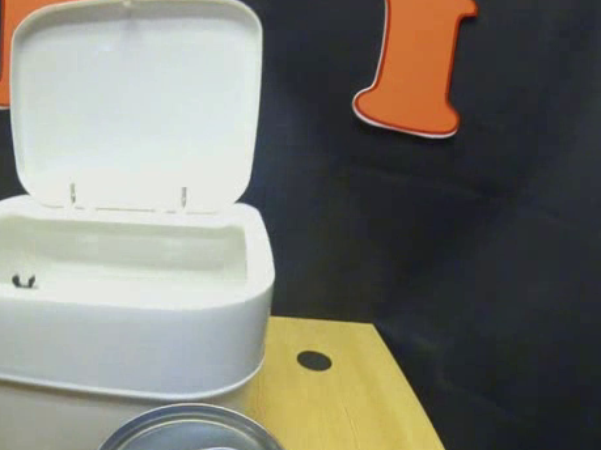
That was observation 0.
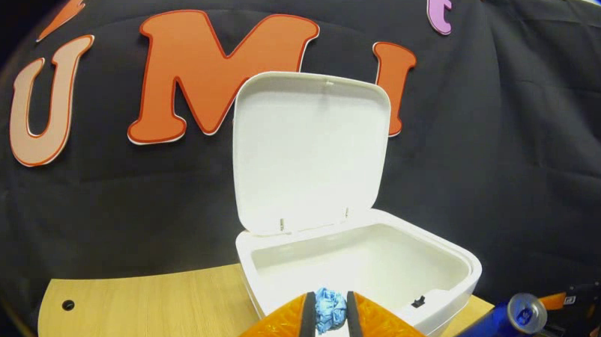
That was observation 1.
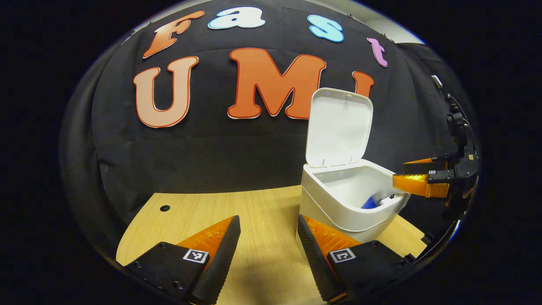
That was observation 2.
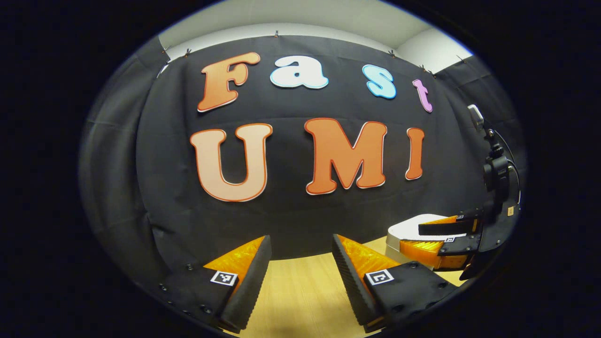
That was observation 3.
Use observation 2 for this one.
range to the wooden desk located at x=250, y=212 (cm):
52.2
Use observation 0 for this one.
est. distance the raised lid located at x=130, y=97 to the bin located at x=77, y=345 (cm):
22.3
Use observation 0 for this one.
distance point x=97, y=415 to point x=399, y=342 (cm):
64.9
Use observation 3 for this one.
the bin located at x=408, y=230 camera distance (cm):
33.2
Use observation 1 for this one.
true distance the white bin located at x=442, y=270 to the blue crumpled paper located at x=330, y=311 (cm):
18.3
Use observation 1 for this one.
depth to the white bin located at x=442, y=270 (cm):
21.8
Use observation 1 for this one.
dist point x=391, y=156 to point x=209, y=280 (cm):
64.0
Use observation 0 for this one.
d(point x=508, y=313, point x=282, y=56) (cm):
55.4
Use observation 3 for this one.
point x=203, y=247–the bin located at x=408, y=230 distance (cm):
78.3
